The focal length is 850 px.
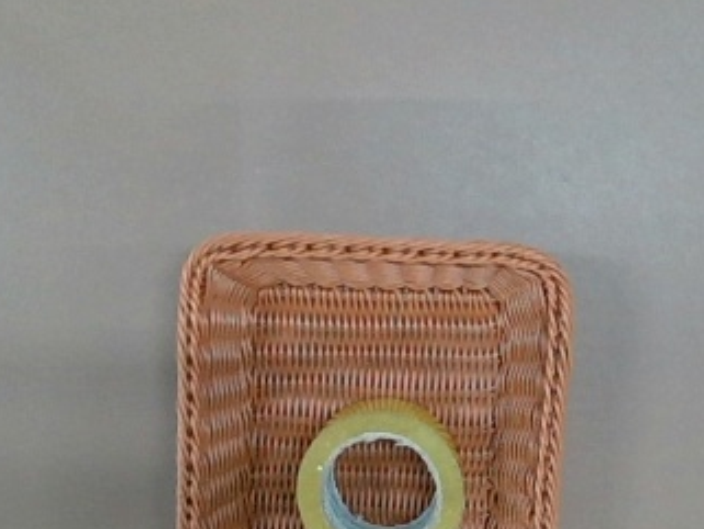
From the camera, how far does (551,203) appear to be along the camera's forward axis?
573mm

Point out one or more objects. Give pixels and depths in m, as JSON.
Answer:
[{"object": "basket", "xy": [376, 251], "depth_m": 0.540}, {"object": "tape", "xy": [380, 486], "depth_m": 0.584}]

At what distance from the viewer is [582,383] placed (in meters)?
0.57

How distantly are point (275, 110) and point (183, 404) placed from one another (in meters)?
0.20

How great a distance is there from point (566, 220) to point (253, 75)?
0.23 meters

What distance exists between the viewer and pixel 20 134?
1.979ft

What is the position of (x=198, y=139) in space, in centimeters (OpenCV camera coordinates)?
(-10.1, -8.2, 59.3)

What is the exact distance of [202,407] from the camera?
0.55m

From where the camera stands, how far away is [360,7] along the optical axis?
0.58m

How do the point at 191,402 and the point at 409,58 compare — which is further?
the point at 409,58

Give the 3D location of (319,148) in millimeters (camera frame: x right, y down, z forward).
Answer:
(-21, -76, 586)

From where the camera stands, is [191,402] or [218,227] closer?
[191,402]

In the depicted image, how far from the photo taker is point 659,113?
56.4 centimetres

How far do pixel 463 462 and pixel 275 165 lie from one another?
0.24 metres

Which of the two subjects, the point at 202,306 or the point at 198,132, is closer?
the point at 202,306

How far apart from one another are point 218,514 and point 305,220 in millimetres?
206

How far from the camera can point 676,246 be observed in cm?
56.3

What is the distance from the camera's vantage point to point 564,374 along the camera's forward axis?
1.691 ft
